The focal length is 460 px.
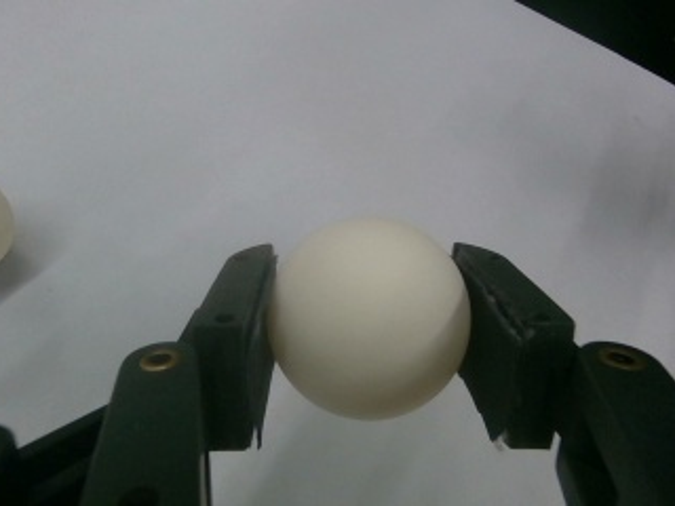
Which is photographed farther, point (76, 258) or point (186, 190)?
point (186, 190)

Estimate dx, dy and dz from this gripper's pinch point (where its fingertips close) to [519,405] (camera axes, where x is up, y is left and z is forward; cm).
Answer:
(-1.4, -2.0, -4.9)

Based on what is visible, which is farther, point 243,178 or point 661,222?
point 661,222

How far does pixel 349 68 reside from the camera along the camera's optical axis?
28.8 centimetres

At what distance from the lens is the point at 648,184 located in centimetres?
30.0

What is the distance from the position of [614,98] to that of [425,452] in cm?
32.0

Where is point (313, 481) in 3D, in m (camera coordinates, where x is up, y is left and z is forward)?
(-0.076, 0.008, 0.151)

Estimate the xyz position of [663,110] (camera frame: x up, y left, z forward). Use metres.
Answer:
(0.109, -0.250, 0.359)

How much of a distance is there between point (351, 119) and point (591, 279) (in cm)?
15.3

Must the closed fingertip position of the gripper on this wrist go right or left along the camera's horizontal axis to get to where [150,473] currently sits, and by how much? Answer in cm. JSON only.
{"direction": "left", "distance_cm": 2.5}

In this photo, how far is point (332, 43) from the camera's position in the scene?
0.30 metres

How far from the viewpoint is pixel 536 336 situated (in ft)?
0.20

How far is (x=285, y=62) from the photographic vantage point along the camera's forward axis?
0.28 meters

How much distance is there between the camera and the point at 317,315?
0.07 meters

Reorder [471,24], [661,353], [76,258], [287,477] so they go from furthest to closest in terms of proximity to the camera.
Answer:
[471,24], [661,353], [76,258], [287,477]

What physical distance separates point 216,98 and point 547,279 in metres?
0.20

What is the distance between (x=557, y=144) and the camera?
299 millimetres

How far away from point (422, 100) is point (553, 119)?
0.10 metres

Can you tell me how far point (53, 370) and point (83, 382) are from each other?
1.1 cm

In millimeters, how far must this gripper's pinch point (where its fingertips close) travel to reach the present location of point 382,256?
42

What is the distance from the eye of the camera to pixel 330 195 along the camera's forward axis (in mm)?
224

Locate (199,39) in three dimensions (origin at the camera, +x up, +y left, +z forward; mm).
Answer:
(127, 82, 268)

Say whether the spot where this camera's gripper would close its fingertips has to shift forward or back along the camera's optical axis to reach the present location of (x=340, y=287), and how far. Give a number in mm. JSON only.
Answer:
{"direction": "back", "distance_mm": 43}

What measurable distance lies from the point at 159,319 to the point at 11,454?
0.11 meters

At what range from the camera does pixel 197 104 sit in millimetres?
236

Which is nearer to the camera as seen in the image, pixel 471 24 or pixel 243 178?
pixel 243 178

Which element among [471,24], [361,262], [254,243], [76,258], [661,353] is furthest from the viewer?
[471,24]
